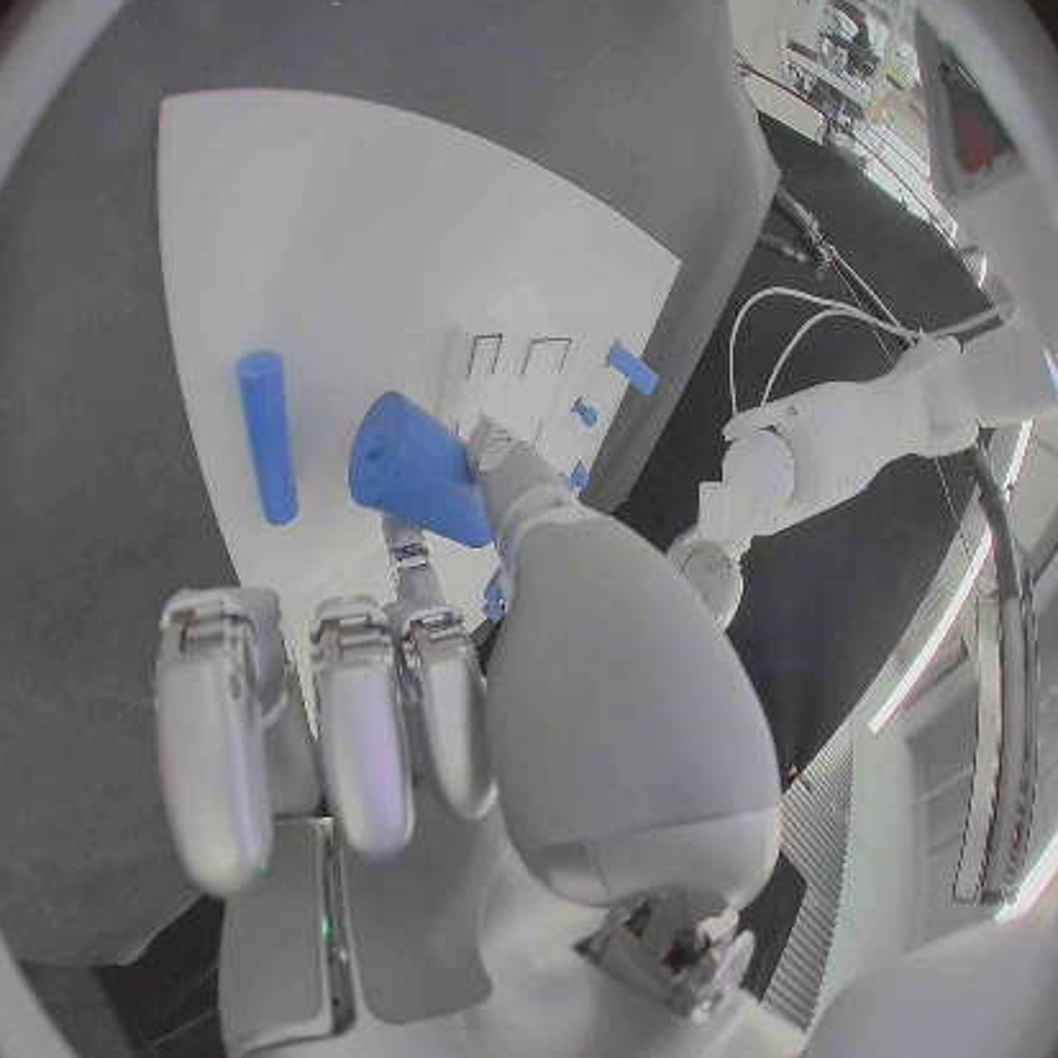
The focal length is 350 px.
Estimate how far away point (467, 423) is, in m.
0.18
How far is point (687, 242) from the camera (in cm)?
27.1
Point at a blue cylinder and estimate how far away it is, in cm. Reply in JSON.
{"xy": [260, 377], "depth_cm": 7.8}
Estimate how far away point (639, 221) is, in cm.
19.7
